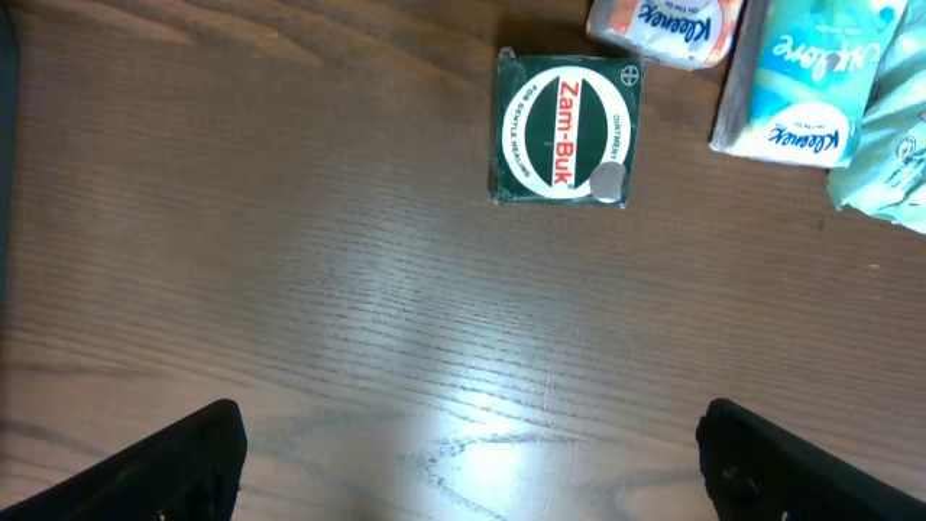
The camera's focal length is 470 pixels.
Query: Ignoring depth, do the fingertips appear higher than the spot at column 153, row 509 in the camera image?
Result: yes
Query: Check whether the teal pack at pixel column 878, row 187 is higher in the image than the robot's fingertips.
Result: yes
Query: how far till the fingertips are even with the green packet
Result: about 13.6 centimetres
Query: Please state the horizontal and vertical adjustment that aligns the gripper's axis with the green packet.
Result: 4.3 centimetres right, 4.5 centimetres up
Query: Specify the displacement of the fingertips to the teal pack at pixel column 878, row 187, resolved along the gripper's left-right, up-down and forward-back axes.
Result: 17.8 centimetres right, 1.3 centimetres up, 12.3 centimetres forward
